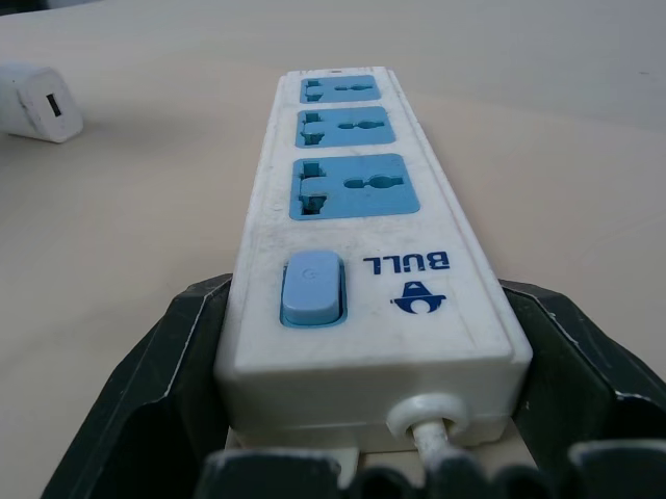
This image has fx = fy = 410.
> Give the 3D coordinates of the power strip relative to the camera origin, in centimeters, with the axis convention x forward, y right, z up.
[7.4, 0.8, -1.3]
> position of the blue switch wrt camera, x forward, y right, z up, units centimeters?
[7.9, -0.3, -0.5]
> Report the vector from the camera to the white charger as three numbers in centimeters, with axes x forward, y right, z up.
[21.3, -15.2, 7.4]
